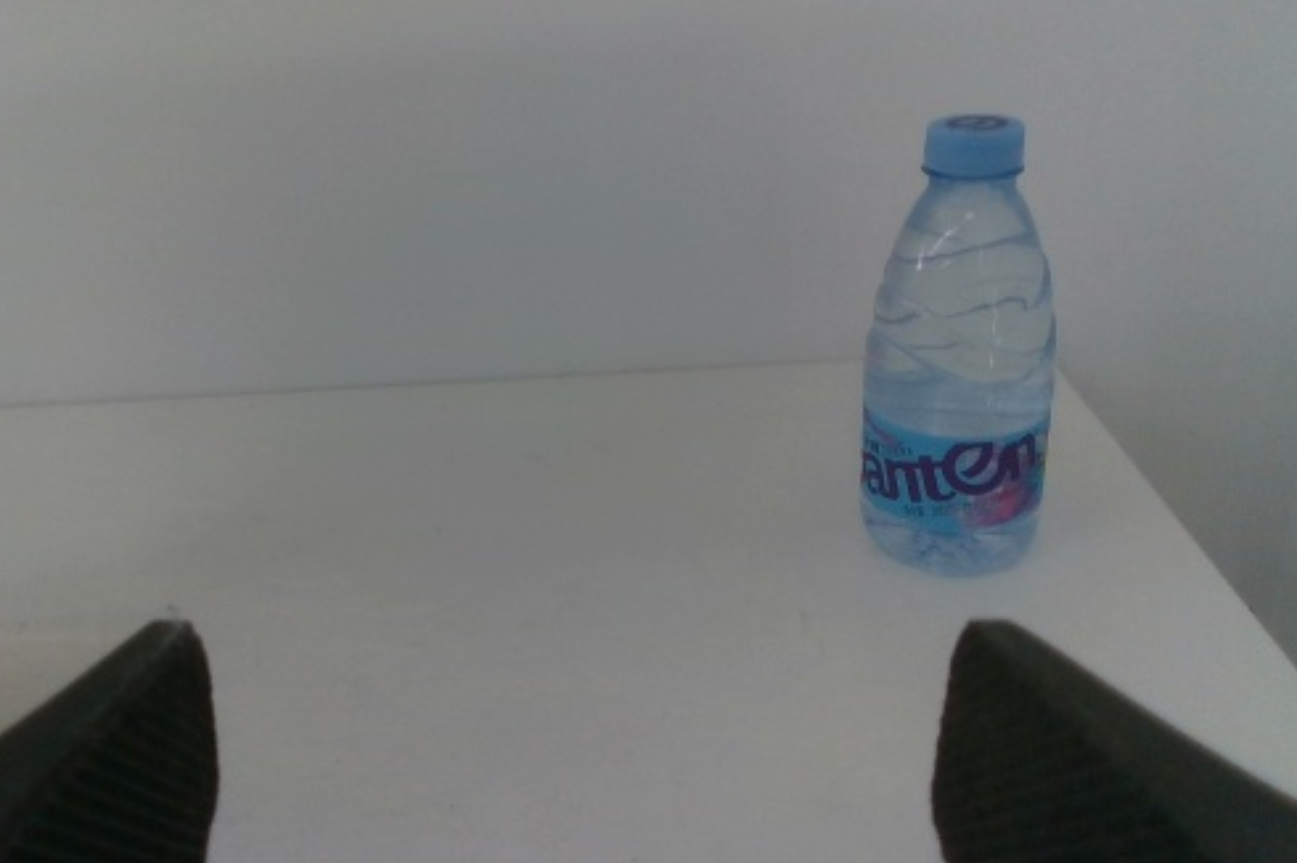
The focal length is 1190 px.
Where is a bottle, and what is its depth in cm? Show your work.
Location: (964, 311)
Edges: (947, 573), (973, 113)
Span in the image = sqrt((973 - 947)^2 + (573 - 113)^2) = 461 px
True span: about 16.6 cm
Depth = focal length * true span / span in the image = 1190 * 16.6 / 461 = 42.9 cm
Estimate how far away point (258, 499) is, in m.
0.55
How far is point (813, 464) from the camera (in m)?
0.54
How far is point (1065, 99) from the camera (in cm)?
56.2
